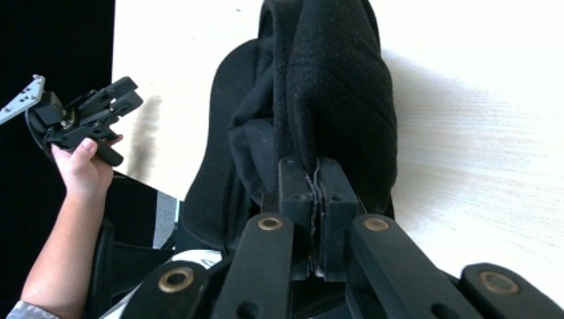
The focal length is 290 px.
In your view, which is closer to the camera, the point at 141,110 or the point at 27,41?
the point at 141,110

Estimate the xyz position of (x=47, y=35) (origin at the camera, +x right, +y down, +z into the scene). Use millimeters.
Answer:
(-830, -445, 1019)

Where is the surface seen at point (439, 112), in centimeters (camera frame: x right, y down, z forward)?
(11.7, -3.5, 21.2)

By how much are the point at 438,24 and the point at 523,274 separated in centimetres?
18.0

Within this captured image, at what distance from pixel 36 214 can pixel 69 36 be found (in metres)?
0.678

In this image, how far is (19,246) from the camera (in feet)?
3.433

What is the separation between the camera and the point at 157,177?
49.2cm

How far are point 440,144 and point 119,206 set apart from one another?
1450 millimetres

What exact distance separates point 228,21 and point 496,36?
11.25 inches

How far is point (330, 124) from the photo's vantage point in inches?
4.96

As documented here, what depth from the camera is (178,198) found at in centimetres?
45.0

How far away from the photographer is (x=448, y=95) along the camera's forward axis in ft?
0.681

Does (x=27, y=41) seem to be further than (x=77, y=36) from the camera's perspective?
No

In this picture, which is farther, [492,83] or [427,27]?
[427,27]

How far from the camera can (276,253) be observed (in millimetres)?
63

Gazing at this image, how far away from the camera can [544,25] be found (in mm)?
174

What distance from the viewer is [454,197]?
20.8cm

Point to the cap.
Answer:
(333, 87)
